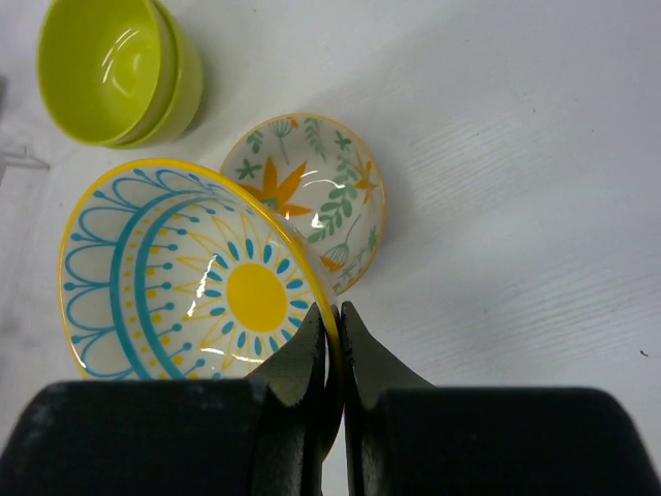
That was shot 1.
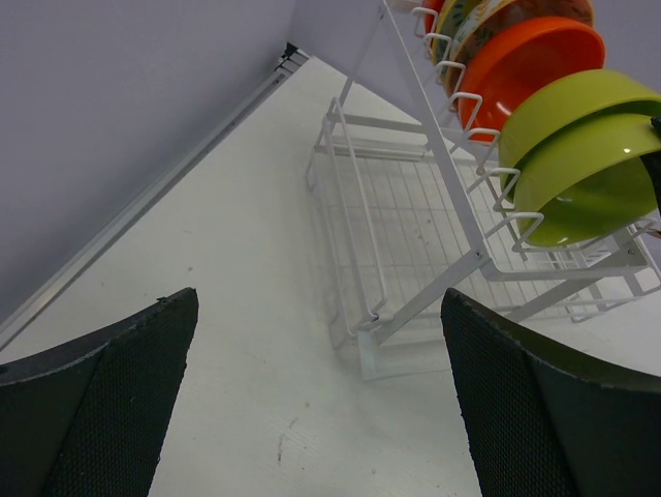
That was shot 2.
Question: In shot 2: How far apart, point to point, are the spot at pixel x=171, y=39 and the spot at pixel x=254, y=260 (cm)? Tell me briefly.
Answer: About 25.3 centimeters apart.

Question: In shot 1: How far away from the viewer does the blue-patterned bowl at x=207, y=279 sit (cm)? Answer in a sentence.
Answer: It's about 18.2 centimeters away.

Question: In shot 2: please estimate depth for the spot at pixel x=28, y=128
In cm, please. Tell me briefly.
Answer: Close to 31.7 centimeters.

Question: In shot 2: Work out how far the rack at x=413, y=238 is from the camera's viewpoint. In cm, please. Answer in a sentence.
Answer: It's roughly 58.0 centimeters from the lens.

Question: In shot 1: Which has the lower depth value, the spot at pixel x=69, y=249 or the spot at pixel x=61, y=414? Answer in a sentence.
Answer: The closer one is the spot at pixel x=61, y=414.

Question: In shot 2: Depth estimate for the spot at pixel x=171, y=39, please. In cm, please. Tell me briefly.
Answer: Looks like 42.1 centimeters.

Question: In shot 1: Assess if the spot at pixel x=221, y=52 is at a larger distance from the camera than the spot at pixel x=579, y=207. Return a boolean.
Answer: True

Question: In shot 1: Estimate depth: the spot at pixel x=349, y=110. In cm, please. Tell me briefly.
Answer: Maybe 29.5 centimeters.

